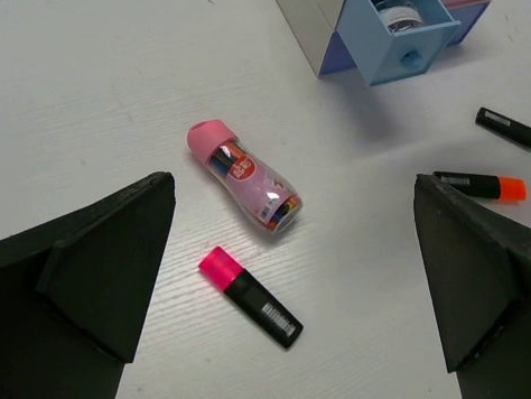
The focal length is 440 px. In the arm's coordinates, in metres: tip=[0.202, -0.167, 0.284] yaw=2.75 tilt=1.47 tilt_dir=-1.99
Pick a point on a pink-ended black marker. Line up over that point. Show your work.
Pink-ended black marker: pixel (224, 272)
Where the gripper would land: (231, 325)
Offset right in the picture ≈ -0.011 m
Offset up in the picture ≈ 0.040 m
Picture right, in the arm's axes = (cos(yaw), sin(yaw)) = (cos(2.75), sin(2.75)) = (-0.924, 0.382)
Picture up, in the arm's axes = (-sin(yaw), cos(yaw)) = (-0.382, -0.924)
Move = offset right × picture right + offset up × picture up = -0.011 × (-0.924, 0.382) + 0.040 × (-0.382, -0.924) = (-0.005, -0.041) m
Goal = tip + move = (0.202, -0.167) + (-0.005, -0.041) = (0.197, -0.208) m
Distance to move = √((-0.005)² + (-0.041)²) = 0.041 m
Lined up before moving (within 0.02 m)? 0.041 ≥ 0.02, so no
